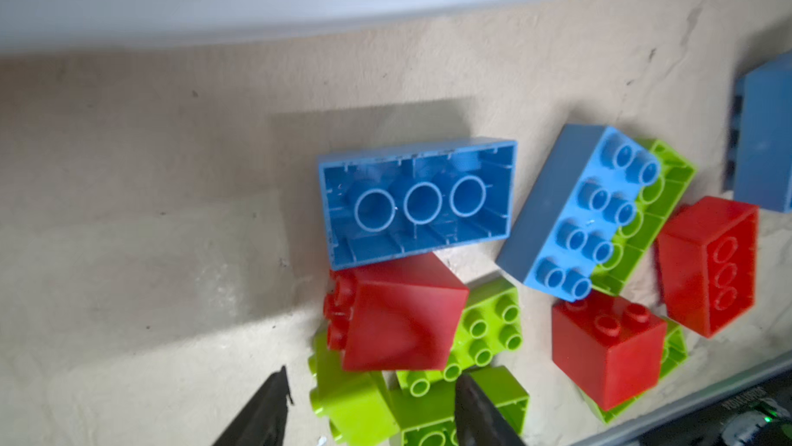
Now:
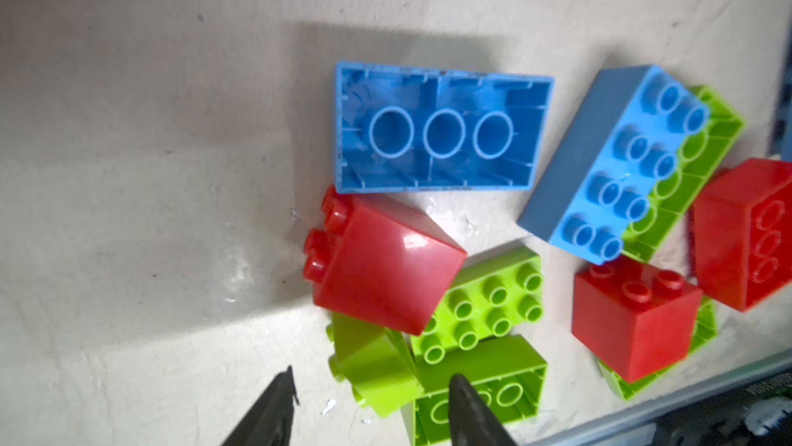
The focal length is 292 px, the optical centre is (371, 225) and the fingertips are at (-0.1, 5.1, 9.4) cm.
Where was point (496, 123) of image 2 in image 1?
[469, 185]
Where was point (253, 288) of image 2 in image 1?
[245, 335]
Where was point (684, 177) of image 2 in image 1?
[646, 217]
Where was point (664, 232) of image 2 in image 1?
[631, 266]
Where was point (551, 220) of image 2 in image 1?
[525, 263]
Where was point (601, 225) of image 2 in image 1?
[571, 267]
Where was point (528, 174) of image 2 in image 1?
[505, 224]
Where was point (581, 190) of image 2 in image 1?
[551, 236]
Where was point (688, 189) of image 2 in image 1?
[650, 227]
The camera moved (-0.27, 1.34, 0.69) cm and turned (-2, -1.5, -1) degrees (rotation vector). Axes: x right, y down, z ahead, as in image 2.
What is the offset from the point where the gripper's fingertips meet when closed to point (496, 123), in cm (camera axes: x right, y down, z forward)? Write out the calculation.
Same point in image 1: (469, 185)
Lens distortion: small
With the camera's turn undone = (469, 185) rotated by (2, 1.5, 1) degrees = (479, 176)
Parallax in y = 176 − 123 = 53 px
Pixels from centre = 176 − 225 = -49 px
Depth = (focal length × move down − pixels from centre × move ahead) ÷ parallax = (292 × 1.34 − (-49) × 0.69) ÷ 53 = (391.28 − (-33.81)) ÷ 53 = 425.09 ÷ 53 = 8.0 cm
Right of the camera ≈ 3.4 cm
Down from the camera ≈ -2.6 cm
Offset = (right, down, depth) − fingertips = (3.4, -2.6, 8.0) − (-0.1, 5.1, 9.4) = (3.5, -7.7, -1.4) cm
Between the fingers? no
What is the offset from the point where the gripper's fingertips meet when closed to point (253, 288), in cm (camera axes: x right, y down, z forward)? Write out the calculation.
Same point in image 1: (245, 335)
Lens distortion: small, but non-square pixels can throw off triangulation
Depth ≈ 11.3 cm
Right of the camera ≈ -4.5 cm
Down from the camera ≈ 2.3 cm
Offset = (right, down, depth) − fingertips = (-4.5, 2.3, 11.3) − (-0.1, 5.1, 9.4) = (-4.4, -2.8, 1.9) cm
Between the fingers? no
